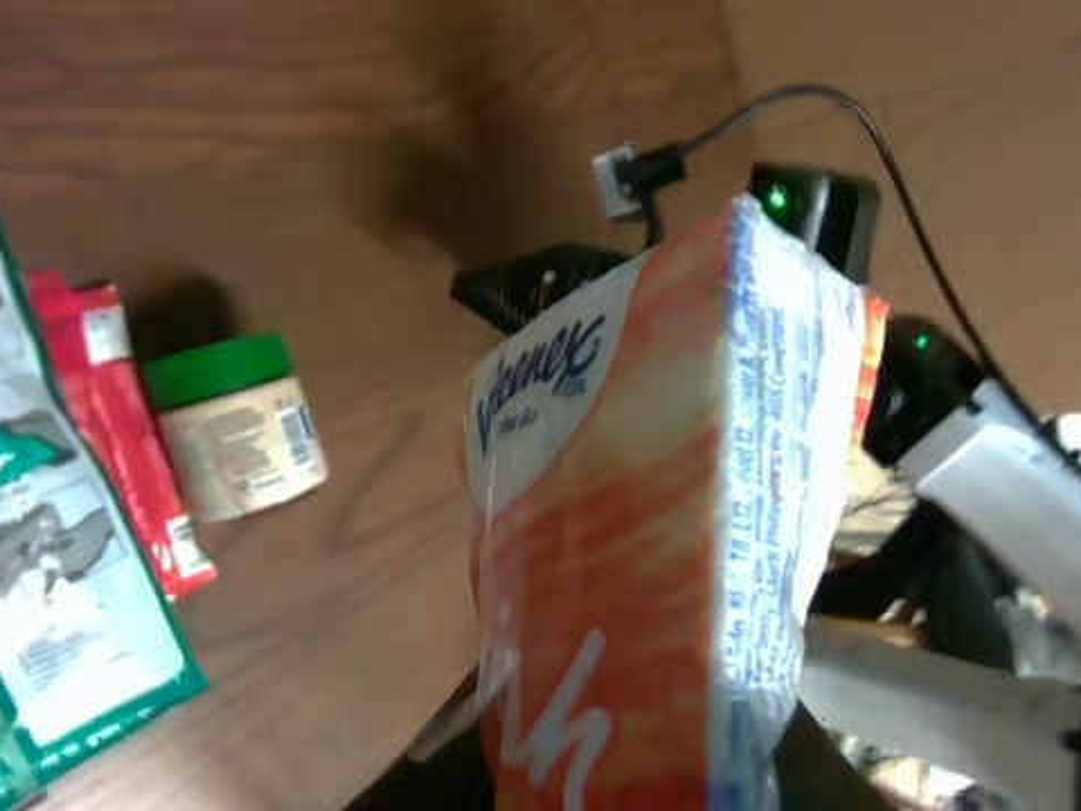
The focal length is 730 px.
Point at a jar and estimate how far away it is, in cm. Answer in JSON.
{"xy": [237, 426], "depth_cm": 34.6}
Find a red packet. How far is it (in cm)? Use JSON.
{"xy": [82, 316], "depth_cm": 34.2}
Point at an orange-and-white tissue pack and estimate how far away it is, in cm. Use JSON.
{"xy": [667, 406], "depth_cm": 6.2}
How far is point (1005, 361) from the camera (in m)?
0.865
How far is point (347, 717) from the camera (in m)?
0.450
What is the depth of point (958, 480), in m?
0.365
